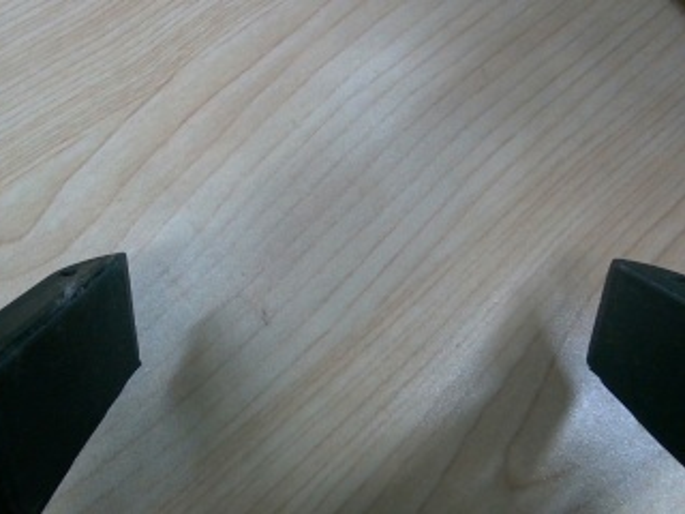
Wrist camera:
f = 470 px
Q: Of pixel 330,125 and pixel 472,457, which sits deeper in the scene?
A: pixel 330,125
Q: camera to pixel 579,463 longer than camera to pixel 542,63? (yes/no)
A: No.
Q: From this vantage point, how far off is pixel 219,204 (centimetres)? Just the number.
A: 11.7
